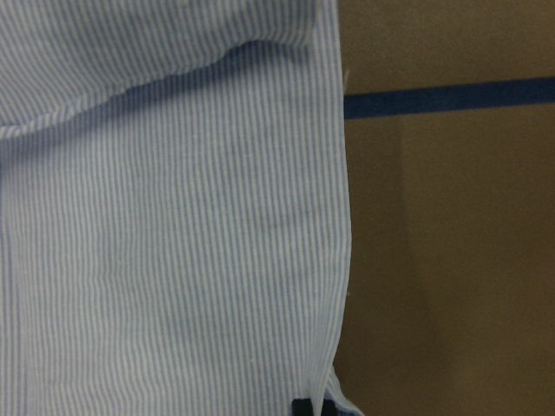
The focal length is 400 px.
The photo places pixel <326, 211> at a depth of 16.4 centimetres.
Pixel <540, 122> appears at a camera distance of 15.9 centimetres.
Pixel <278, 37> sits 15.2 centimetres from the camera.
